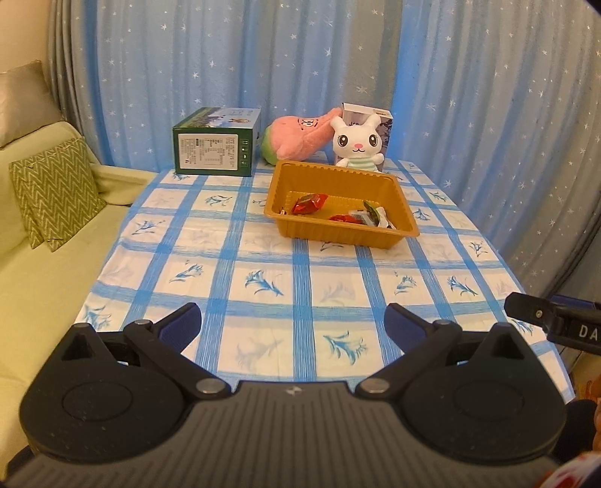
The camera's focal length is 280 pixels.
Q1. Is the yellow tray located at (340, 235) farther from the camera than point (157, 91)? Write 1 for yes and 0 for no.
A1. 0

Q2. What's the distance to the snacks located at (310, 203) from the camera position, in millimeters?
A2. around 550 mm

Q3. For this image, determine the depth of point (363, 15). [millimeters]
A3. around 625 mm

Q4. Tell me how far into the scene point (100, 324) sits, measured from the camera. [millimeters]
A4. around 314 mm

Q5. Please report the distance between the lens and point (265, 374). [millimeters]
A5. around 304 mm

